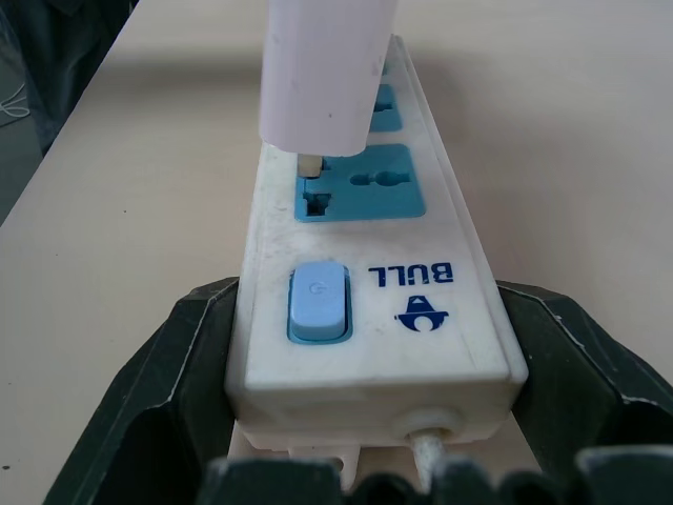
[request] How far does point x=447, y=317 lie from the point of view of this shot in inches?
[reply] 3.1 in.
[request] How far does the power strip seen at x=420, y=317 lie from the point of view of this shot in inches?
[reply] 3.1 in.
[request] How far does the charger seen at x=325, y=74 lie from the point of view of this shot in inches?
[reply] 2.9 in.
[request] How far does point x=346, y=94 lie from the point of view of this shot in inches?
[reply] 3.1 in.
